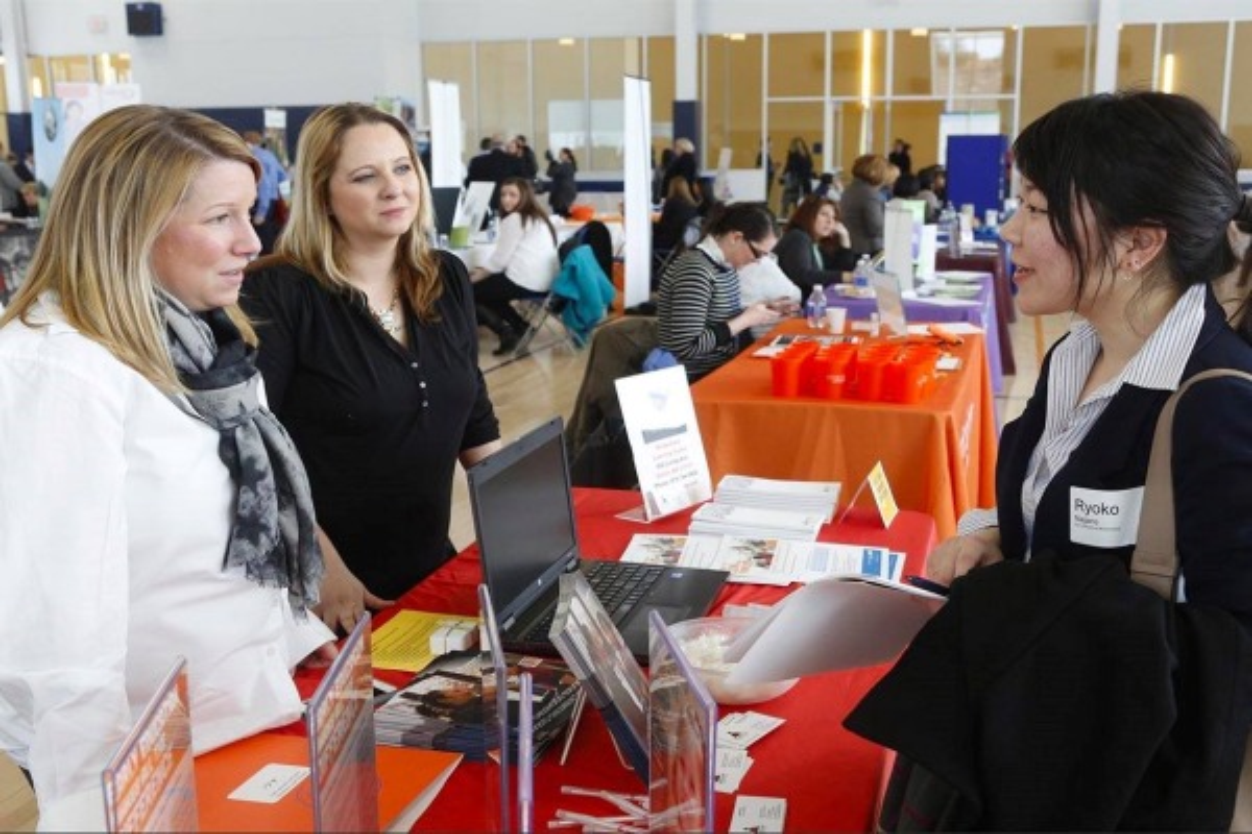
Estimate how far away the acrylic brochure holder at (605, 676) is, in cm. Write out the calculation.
Edge pixels: (566, 572), (647, 781)
True size ≈ 22.7 cm
Size in the image = √((647 − 566)² + (781 − 572)²) = 224 px
Focal length ≈ 1190 px
Depth = focal length × true size / size in the image = 1190 × 22.7 / 224 = 120.6 cm
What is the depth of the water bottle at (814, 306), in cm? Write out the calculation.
Edge pixels: (819, 284), (812, 327)
True size ≈ 17.1 cm
Size in the image = √((819 − 812)² + (327 − 284)²) = 44 px
Depth = focal length × true size / size in the image = 1190 × 17.1 / 44 = 462.5 cm
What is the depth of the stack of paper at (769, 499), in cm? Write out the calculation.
Edge pixels: (717, 483), (838, 503)
True size ≈ 24.4 cm
Size in the image = √((838 − 717)² + (503 − 483)²) = 123 px
Depth = focal length × true size / size in the image = 1190 × 24.4 / 123 = 236.1 cm
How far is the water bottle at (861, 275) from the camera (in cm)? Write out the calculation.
Edge pixels: (863, 255), (862, 293)
True size ≈ 19.2 cm
Size in the image = √((863 − 862)² + (293 − 255)²) = 38 px
Depth = focal length × true size / size in the image = 1190 × 19.2 / 38 = 601.3 cm
